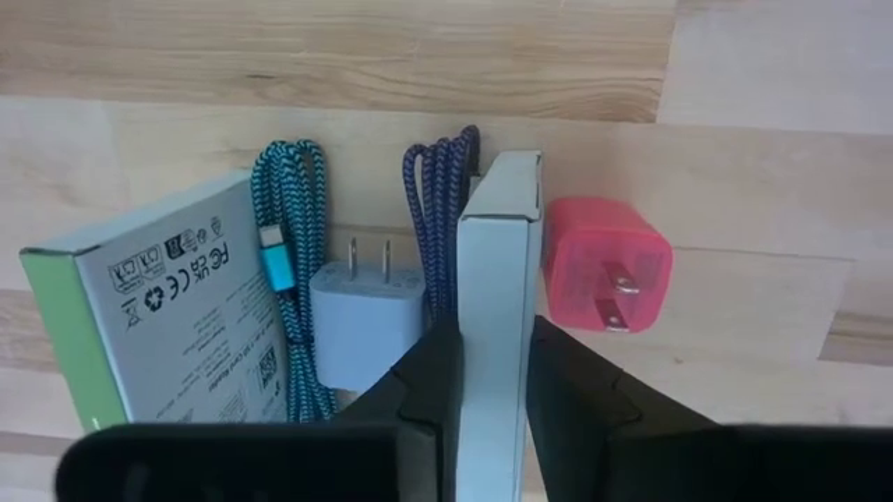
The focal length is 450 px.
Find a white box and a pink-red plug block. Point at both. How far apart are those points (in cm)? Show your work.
White box: at (500, 222), depth ≈ 8.5 cm
Pink-red plug block: at (609, 258), depth ≈ 13.2 cm
Gap across the image ≈ 3.8 cm
Depth gap = 13.2 - 8.5 = 4.7 cm
Straight-line distance = √(gap across the image² + depth gap²) = √(3.8² + 4.7²) = 6.0 cm
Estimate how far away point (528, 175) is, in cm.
12.3
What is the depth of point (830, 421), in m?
0.189
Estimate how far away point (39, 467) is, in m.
0.256
